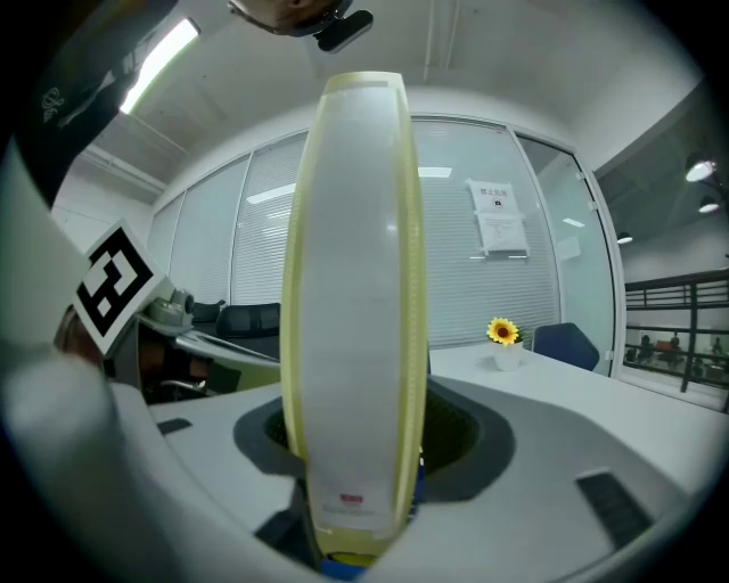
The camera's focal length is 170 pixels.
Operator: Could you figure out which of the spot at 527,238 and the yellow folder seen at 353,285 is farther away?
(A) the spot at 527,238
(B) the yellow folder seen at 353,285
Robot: A
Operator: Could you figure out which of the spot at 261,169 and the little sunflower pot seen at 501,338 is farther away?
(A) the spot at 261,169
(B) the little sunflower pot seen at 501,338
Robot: A
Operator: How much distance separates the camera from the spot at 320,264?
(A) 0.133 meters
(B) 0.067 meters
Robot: B
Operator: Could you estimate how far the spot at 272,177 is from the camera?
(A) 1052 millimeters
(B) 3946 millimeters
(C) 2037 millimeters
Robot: A
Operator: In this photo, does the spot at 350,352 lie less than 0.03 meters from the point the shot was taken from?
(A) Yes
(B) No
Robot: B
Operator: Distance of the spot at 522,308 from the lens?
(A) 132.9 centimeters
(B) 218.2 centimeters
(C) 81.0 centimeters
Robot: C
